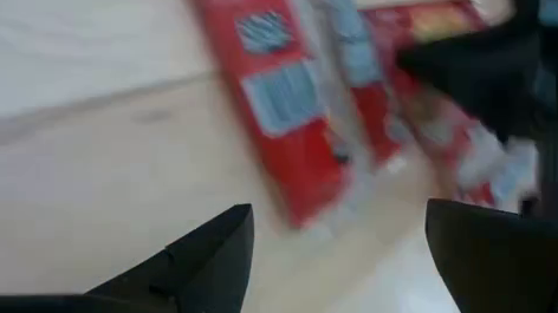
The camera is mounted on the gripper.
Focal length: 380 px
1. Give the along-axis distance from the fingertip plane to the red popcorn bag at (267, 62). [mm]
78
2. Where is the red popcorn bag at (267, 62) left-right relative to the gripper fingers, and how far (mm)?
26 to the left
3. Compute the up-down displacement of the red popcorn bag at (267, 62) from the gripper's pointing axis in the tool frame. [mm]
35 up
